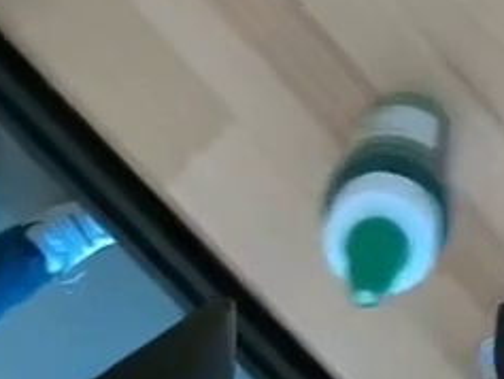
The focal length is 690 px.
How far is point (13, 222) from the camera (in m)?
1.26
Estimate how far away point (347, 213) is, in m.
0.17
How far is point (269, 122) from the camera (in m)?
0.26
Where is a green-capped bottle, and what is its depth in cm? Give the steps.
Position in the image: (383, 237)
Edges: (326, 199), (447, 199)
Apparent size = 447 - 326 = 121 px
Physical size ≈ 3.1 cm
Distance from the camera = focal length * physical size / apparent size = 690 * 3.1 / 121 = 17.7 cm
